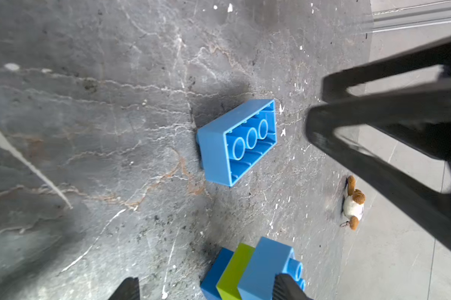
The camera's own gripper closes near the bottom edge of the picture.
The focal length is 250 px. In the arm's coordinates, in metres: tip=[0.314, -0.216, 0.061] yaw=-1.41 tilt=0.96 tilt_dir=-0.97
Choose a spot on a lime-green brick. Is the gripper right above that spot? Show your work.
Lime-green brick: at (229, 292)
Spot straight below the gripper: (129, 253)
Offset right in the image ≈ 0.047 m
Offset up in the image ≈ -0.034 m
Image right, in the arm's axes = (cos(yaw), sin(yaw)) = (cos(-1.41), sin(-1.41)) = (0.160, -0.987)
Image up, in the arm's axes = (-sin(yaw), cos(yaw)) = (0.987, 0.160)
Move = offset right × image right + offset up × image up = 0.047 × (0.160, -0.987) + (-0.034) × (0.987, 0.160) = (-0.026, -0.052) m
Target = tip + move = (0.314, -0.216) + (-0.026, -0.052) = (0.288, -0.268) m
Length of the move = √((-0.026)² + (-0.052)²) = 0.058 m
Lined up (within 0.02 m)? 0.058 ≥ 0.02, so no
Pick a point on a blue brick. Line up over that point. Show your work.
Blue brick: at (241, 128)
Spot straight below the gripper: (129, 253)
Offset right in the image ≈ 0.069 m
Offset up in the image ≈ 0.056 m
Image right, in the arm's axes = (cos(yaw), sin(yaw)) = (cos(-1.41), sin(-1.41)) = (0.160, -0.987)
Image up, in the arm's axes = (-sin(yaw), cos(yaw)) = (0.987, 0.160)
Move = offset right × image right + offset up × image up = 0.069 × (0.160, -0.987) + 0.056 × (0.987, 0.160) = (0.066, -0.059) m
Target = tip + move = (0.314, -0.216) + (0.066, -0.059) = (0.380, -0.275) m
Length of the move = √(0.066² + (-0.059)²) = 0.089 m
Already lined up (within 0.02 m)? 0.089 ≥ 0.02, so no
